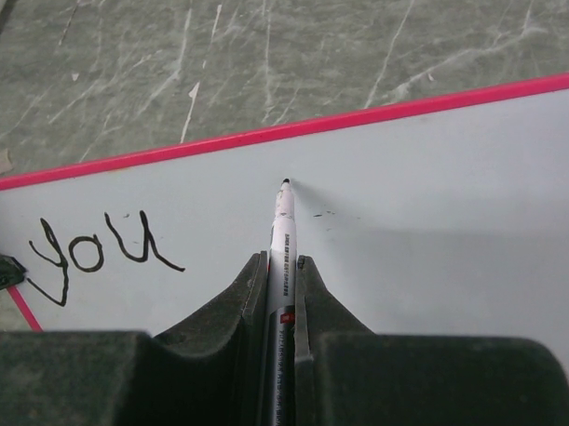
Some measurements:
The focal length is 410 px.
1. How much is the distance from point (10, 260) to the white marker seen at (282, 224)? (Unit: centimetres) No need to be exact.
18
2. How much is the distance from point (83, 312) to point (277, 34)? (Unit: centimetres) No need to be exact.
36
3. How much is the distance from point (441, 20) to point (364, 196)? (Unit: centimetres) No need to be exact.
33
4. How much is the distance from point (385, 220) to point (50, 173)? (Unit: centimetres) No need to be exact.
18
